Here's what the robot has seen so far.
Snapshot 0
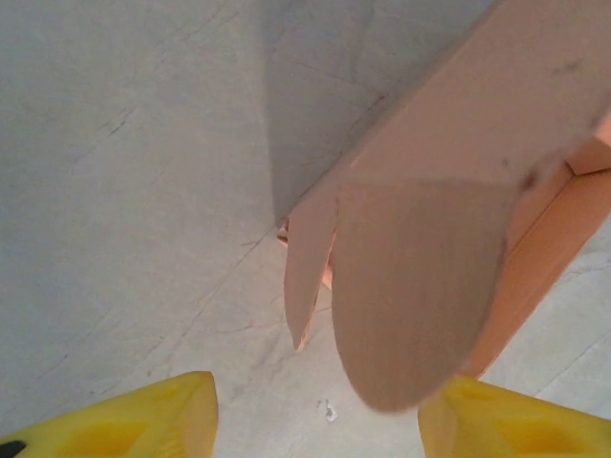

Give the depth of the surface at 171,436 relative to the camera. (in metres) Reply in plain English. 0.067m from the camera.
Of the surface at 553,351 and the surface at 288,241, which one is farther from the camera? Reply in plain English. The surface at 553,351.
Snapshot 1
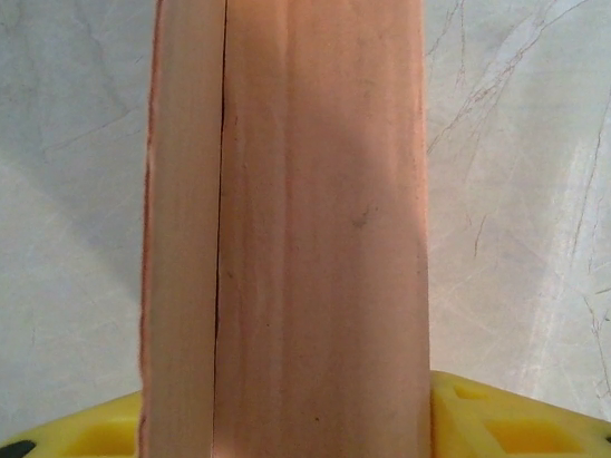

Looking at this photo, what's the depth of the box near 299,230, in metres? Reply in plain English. About 0.080m from the camera.
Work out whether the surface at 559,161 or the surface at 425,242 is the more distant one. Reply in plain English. Looks like the surface at 559,161.
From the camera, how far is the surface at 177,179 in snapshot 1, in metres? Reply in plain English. Roughly 0.061m.
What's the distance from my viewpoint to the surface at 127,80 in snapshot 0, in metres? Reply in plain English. It's roughly 0.196m from the lens.
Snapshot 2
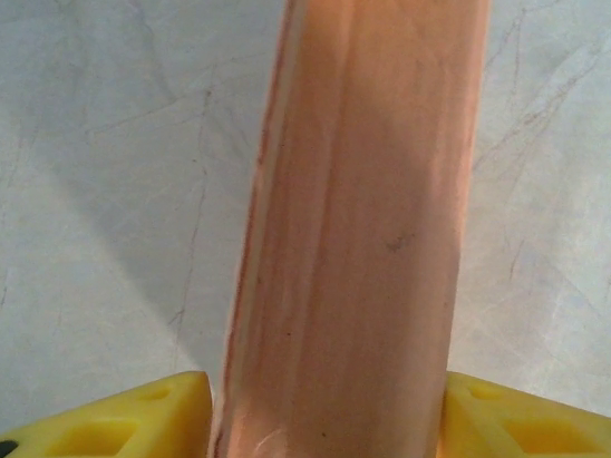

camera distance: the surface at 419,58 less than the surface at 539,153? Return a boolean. True
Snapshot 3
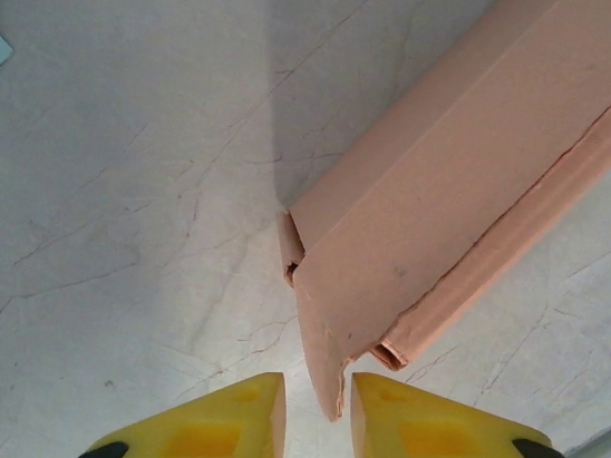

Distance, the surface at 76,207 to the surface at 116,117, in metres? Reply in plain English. About 0.045m apart.
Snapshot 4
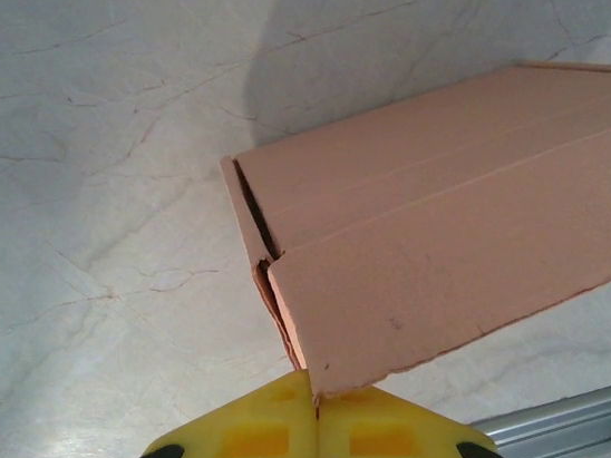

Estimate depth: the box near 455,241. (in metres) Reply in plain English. Estimated at 0.091m.
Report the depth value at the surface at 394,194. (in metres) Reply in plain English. About 0.110m from the camera.
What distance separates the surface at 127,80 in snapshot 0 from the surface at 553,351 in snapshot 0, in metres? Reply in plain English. That's roughly 0.264m.
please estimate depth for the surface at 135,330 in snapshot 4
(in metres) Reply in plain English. Depth: 0.221m.
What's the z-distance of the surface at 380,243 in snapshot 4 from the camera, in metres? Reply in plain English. Approximately 0.093m.
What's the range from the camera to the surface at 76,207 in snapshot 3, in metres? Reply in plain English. 0.202m or so.
